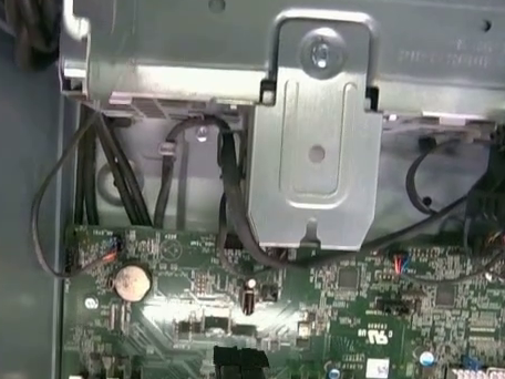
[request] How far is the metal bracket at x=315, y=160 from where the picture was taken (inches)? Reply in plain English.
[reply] The distance between the lens and the metal bracket at x=315, y=160 is 6.5 in.
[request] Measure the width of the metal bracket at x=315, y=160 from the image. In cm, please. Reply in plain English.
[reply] The estimated width of the metal bracket at x=315, y=160 is 4.9 cm.
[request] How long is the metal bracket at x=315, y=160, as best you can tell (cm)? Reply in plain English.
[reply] The estimated length of the metal bracket at x=315, y=160 is 8.4 cm.
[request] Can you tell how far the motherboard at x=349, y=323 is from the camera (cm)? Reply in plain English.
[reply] In camera coordinates, the motherboard at x=349, y=323 has a depth of 25.6 cm.
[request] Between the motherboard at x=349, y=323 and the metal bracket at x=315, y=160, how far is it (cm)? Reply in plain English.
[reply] A straight line from the metal bracket at x=315, y=160 to the motherboard at x=349, y=323 would be 13.3 cm long.
